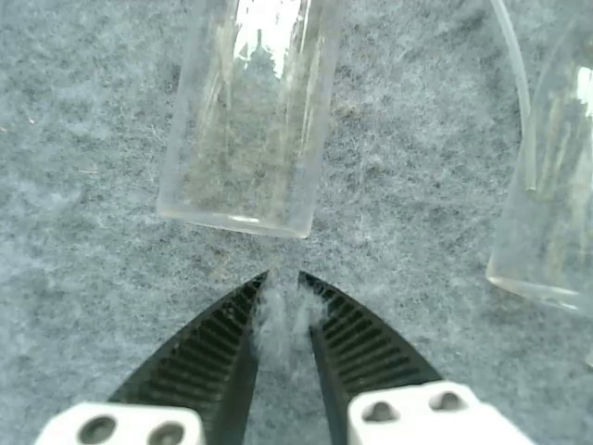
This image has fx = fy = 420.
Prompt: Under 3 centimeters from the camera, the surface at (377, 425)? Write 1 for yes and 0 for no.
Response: 0

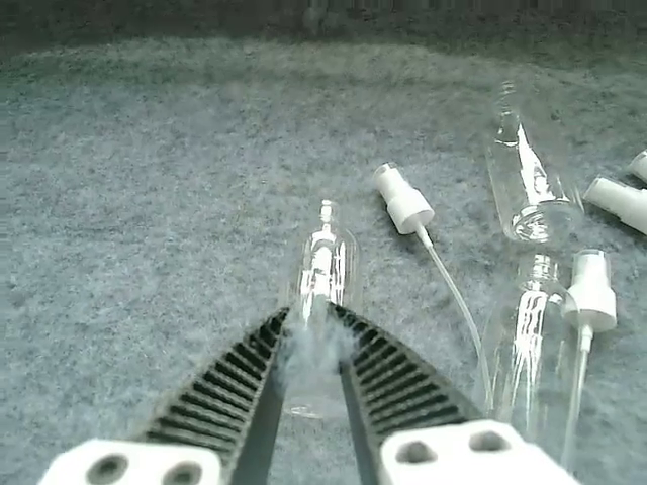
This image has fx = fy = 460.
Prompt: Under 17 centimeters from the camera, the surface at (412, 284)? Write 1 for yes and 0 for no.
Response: 0

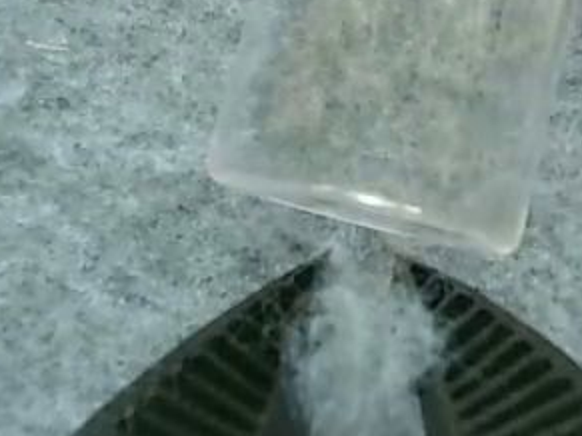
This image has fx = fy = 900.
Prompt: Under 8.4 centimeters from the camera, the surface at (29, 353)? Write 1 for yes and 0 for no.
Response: 0

